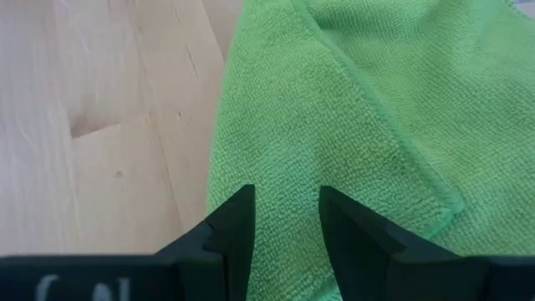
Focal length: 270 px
How far is the cloth at (351, 99) displaced sideways from the gripper fingers?
[A] right: 2.6 centimetres
[B] left: 2.6 centimetres
Answer: A
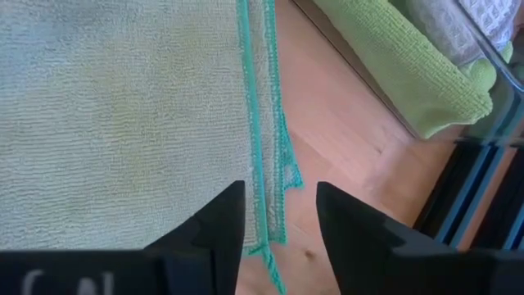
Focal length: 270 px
How far is the bright green towel at (393, 65) displaced sideways from the gripper fingers?
[A] right: 7.2 centimetres
[B] left: 7.2 centimetres
Answer: A
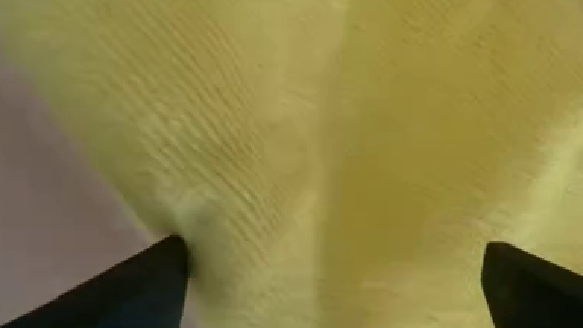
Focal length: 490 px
How far is the yellow towel at (384, 157) displaced sideways from the gripper fingers in centimetres?
Answer: Right: 1.6 centimetres
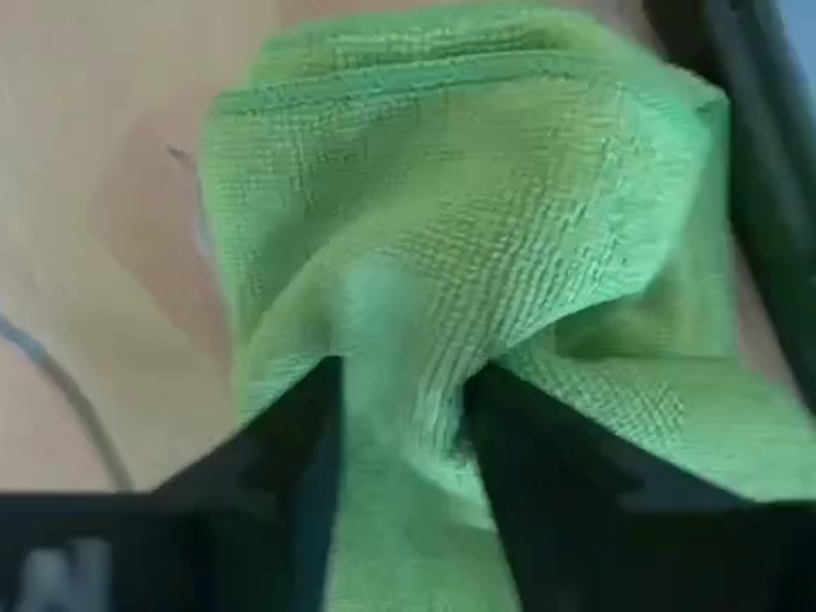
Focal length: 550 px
How far is the bright green towel at (495, 255) displaced sideways from the gripper fingers in centimetres?
Answer: Right: 1.3 centimetres
